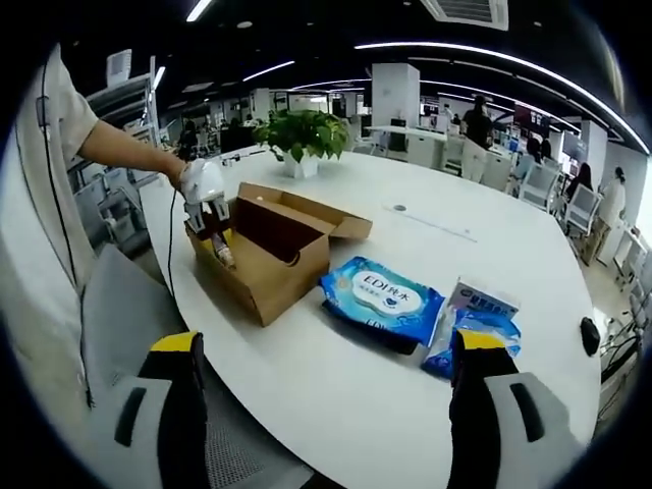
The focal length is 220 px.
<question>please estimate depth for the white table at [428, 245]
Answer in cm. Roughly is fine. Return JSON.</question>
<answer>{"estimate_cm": 46}</answer>
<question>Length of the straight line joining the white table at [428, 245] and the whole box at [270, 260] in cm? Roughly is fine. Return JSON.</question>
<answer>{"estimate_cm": 35}</answer>
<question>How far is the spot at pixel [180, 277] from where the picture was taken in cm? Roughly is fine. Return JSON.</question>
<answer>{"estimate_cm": 39}</answer>
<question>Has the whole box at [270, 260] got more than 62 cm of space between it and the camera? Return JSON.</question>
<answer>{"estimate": false}</answer>
